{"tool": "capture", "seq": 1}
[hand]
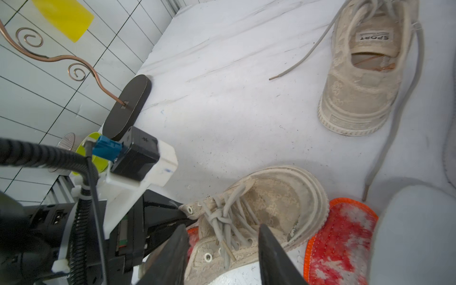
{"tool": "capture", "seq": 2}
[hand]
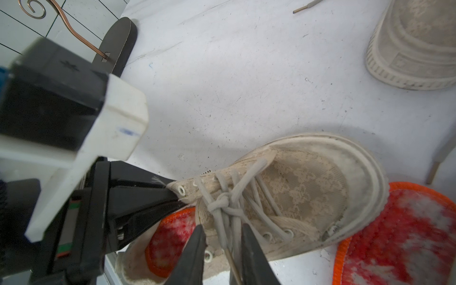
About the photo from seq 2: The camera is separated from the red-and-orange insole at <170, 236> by 16.4 cm.
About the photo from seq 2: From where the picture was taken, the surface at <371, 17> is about 18.7 cm away.
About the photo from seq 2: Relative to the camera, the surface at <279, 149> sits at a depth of 15.8 cm.
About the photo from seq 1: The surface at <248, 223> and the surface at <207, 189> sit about 11.0 cm from each other.
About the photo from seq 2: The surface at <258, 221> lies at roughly 13.2 cm from the camera.
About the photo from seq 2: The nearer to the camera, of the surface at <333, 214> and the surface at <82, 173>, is the surface at <82, 173>.
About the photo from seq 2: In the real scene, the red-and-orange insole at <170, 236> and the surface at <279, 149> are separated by 13.7 cm, point to point.
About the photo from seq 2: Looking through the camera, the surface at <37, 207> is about 7.9 cm away.
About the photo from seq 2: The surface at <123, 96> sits 6.9 cm from the camera.
